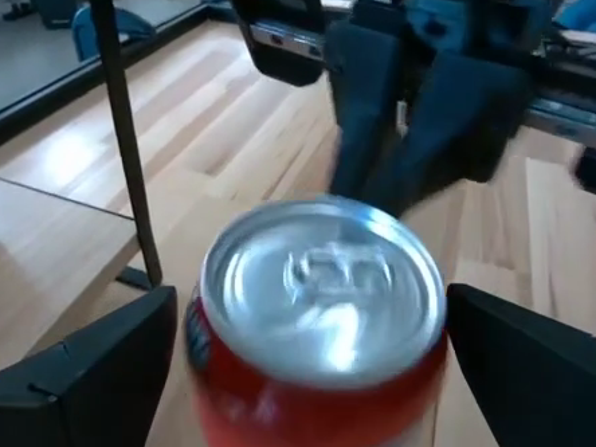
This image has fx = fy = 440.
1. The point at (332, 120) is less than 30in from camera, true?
yep
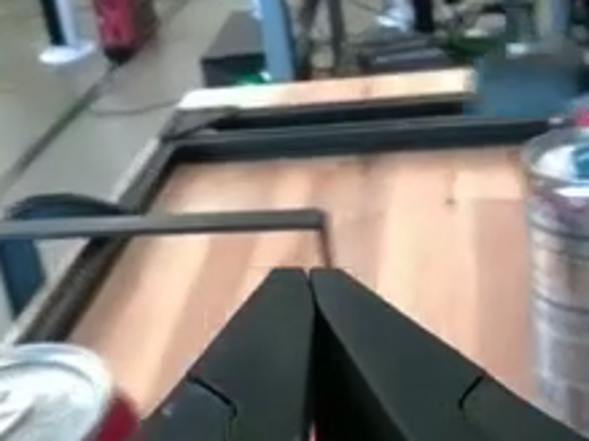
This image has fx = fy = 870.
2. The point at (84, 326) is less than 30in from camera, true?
yep
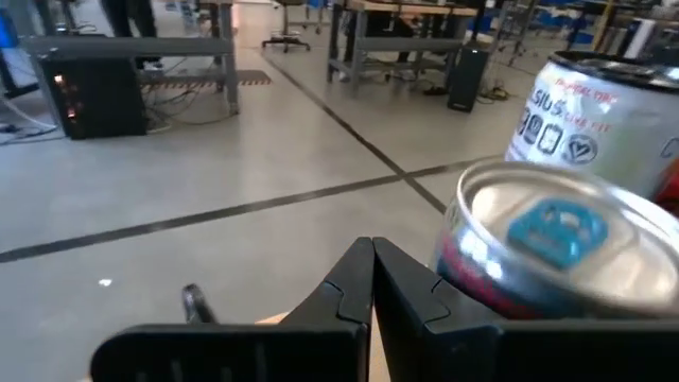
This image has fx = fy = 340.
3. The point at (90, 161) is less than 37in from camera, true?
nope
